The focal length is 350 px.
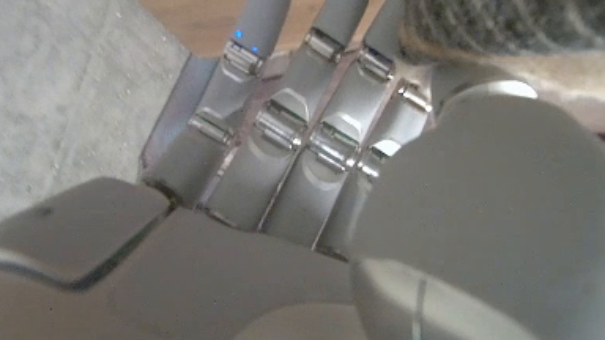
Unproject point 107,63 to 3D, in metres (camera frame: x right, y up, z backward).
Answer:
(-0.278, 0.141, -0.490)

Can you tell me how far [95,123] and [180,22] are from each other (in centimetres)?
20.1

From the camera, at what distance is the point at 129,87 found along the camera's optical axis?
0.525m

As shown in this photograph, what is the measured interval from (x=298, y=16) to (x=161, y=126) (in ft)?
0.906

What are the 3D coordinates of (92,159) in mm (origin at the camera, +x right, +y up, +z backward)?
(-286, 14, -472)

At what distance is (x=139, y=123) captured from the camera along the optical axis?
0.542m

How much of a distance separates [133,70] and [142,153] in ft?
0.393

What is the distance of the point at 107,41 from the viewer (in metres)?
0.488

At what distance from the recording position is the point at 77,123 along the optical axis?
0.453 metres

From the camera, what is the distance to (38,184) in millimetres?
411

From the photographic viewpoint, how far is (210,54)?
0.628 m

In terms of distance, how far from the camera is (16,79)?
0.388 metres

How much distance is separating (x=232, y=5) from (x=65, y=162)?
0.298 metres

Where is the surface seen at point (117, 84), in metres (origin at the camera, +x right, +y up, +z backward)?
(-0.271, 0.117, -0.504)

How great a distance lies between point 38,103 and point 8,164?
7.3 cm

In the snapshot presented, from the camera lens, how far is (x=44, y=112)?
41.6 cm

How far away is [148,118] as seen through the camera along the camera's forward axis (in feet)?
1.831

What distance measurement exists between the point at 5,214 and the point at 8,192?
0.072 ft
